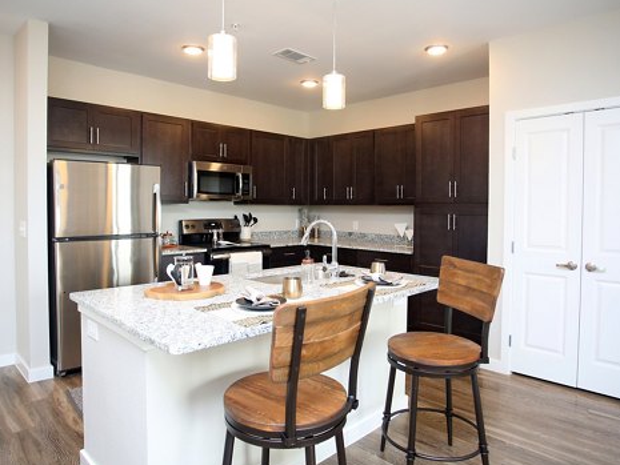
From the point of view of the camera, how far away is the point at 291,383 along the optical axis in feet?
4.56

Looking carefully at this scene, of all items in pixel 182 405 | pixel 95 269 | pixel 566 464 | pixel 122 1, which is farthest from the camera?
pixel 95 269

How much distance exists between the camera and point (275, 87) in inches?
202

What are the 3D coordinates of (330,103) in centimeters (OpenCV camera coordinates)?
(12, -76, 262)

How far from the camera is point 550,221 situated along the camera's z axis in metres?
3.48

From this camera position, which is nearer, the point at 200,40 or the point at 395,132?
the point at 200,40

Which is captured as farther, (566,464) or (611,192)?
(611,192)

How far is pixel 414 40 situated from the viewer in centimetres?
369

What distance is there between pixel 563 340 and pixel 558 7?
2415 mm

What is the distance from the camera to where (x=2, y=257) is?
3.68m

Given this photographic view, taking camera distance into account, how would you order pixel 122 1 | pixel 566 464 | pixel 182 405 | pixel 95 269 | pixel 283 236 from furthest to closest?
pixel 283 236
pixel 95 269
pixel 122 1
pixel 566 464
pixel 182 405

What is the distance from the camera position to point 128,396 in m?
1.79

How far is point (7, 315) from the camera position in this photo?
3716 mm

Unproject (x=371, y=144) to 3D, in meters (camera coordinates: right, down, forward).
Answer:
(0.73, -1.04, 5.29)

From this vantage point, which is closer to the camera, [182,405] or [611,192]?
[182,405]

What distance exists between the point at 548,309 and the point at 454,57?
7.73 ft

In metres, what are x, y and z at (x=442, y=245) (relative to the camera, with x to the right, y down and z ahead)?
(1.30, 0.13, 4.38)

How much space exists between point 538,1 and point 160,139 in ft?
11.4

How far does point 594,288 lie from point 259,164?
370 centimetres

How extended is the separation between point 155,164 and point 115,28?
4.54 ft

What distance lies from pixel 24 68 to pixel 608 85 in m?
4.33

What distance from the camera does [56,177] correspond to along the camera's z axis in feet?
11.2

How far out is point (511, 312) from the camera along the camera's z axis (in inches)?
145
